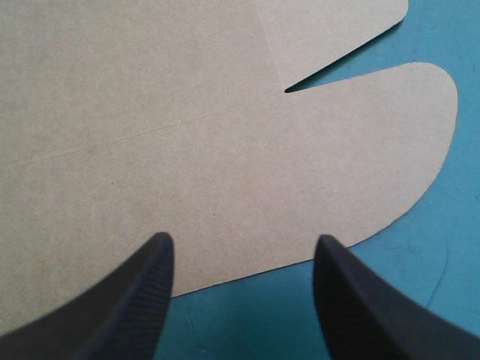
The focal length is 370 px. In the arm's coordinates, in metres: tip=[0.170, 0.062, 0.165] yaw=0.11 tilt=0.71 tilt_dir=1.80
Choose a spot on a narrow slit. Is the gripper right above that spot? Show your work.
Narrow slit: at (322, 75)
Going straight down, the gripper lands at: (255, 273)
Gap right in the image ≈ 0.044 m
Gap up in the image ≈ 0.122 m
Image right, in the arm's axes = (cos(yaw), sin(yaw)) = (cos(0.11), sin(0.11)) = (0.994, 0.110)
Image up, in the arm's axes = (-sin(yaw), cos(yaw)) = (-0.110, 0.994)
Move = gap right × image right + gap up × image up = 0.044 × (0.994, 0.110) + 0.122 × (-0.110, 0.994) = (0.030, 0.126) m
Target = tip + move = (0.170, 0.062) + (0.030, 0.126) = (0.200, 0.188) m
Length of the move = √(0.030² + 0.126²) = 0.130 m
Lined up (within 0.02 m)? 0.130 ≥ 0.02, so no
